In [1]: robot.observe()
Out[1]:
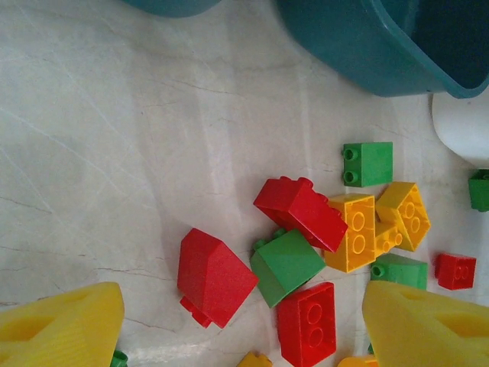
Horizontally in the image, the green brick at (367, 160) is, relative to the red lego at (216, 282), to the right.
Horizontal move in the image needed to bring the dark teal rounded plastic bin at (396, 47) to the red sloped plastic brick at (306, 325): left.
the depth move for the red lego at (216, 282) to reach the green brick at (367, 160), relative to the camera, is farther
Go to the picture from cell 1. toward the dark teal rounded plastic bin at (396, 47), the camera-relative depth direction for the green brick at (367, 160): closer
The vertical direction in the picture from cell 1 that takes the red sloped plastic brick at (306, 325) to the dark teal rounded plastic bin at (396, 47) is up.
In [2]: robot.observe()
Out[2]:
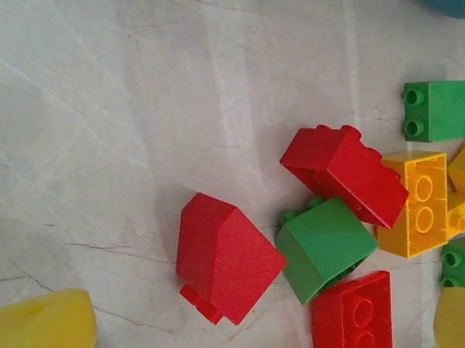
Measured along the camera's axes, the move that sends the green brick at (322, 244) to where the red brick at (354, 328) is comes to 0.7 inches right, 1.7 inches down and 0.7 inches forward.
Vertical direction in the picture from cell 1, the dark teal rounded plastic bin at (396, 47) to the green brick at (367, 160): down.
